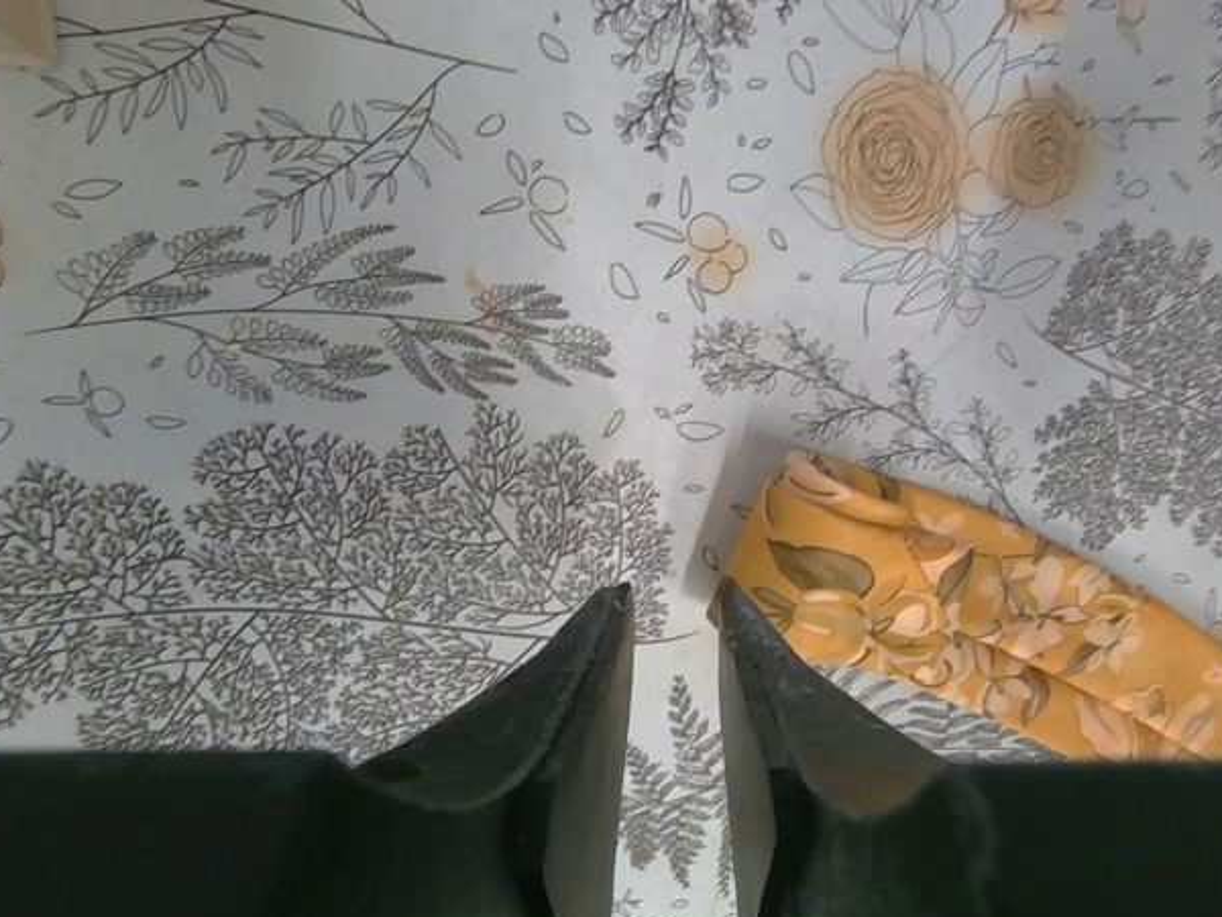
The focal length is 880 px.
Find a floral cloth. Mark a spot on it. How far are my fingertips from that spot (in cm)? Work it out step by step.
Where the fingertips would meet: pixel (667, 609), depth ≈ 14.9 cm
Floral cloth: pixel (913, 589), depth ≈ 19.6 cm
Forward = object depth - fingertip depth = 19.6 - 14.9 = 4.7 cm
Right of the fingertips ≈ 5.4 cm
Down from the fingertips ≈ 0.2 cm
Distance = √(forward² + right² + down²) = √(4.7² + 5.4² + 0.2²) = 7.2 cm
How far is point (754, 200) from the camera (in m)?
0.201
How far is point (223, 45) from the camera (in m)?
0.163
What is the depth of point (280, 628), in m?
0.189
